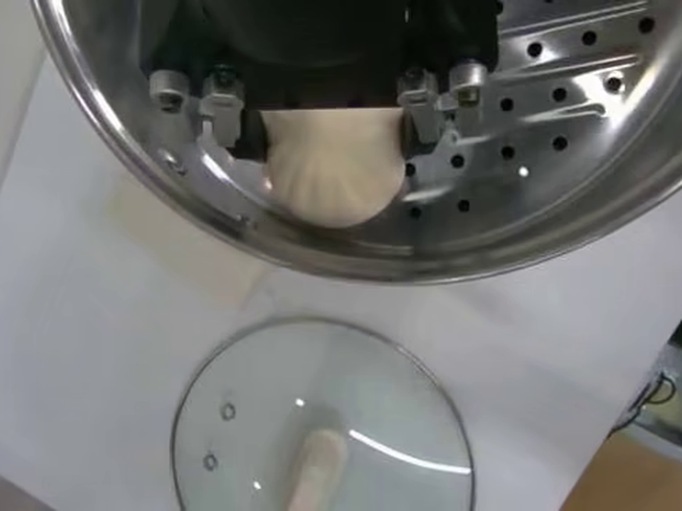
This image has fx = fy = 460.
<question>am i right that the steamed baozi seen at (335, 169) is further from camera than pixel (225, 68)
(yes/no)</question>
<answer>Yes.</answer>
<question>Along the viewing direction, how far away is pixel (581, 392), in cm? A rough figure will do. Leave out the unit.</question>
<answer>38</answer>
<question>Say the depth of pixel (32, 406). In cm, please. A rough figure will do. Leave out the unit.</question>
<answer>46</answer>
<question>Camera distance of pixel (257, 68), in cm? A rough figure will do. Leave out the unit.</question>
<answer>15</answer>
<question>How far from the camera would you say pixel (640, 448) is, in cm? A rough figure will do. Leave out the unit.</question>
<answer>98</answer>
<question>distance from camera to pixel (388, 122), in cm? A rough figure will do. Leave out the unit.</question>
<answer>21</answer>
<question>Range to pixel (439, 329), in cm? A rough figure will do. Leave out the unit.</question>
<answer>39</answer>
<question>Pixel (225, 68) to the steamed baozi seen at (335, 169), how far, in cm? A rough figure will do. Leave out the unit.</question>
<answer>8</answer>
